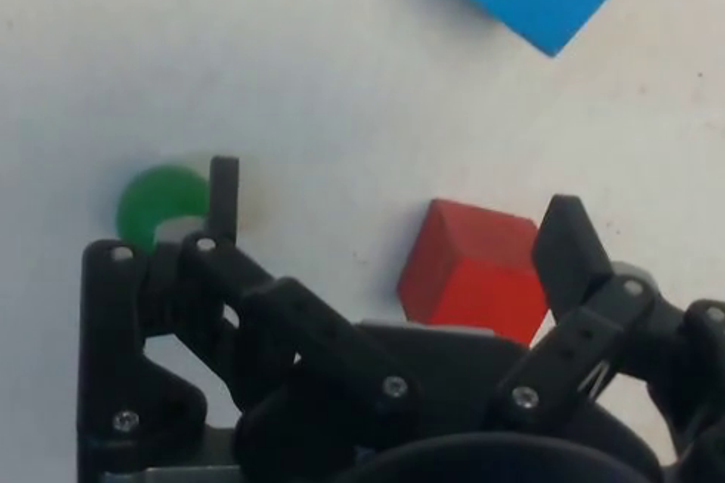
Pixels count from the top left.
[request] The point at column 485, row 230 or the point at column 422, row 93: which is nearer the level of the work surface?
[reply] The point at column 422, row 93
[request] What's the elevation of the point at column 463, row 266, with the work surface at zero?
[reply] 5.0 centimeters
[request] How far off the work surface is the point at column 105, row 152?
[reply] 0.0 centimeters
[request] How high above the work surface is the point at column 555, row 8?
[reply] 5.2 centimeters
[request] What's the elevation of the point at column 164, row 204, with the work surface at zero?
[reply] 3.6 centimeters
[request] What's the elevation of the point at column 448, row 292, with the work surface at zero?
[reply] 5.0 centimeters
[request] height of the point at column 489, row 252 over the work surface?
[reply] 4.0 centimeters
